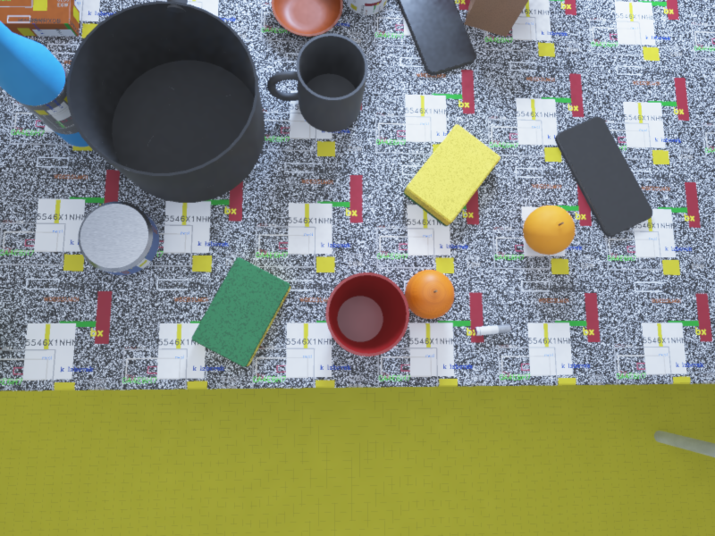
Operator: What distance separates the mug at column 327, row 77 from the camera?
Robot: The depth of the mug at column 327, row 77 is 70.4 centimeters.
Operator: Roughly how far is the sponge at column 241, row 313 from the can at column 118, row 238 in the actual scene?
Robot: The sponge at column 241, row 313 and the can at column 118, row 238 sit about 16.7 centimeters from each other.
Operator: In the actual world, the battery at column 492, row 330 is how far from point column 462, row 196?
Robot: Taking depth into account, the battery at column 492, row 330 and point column 462, row 196 are 17.1 centimeters apart.
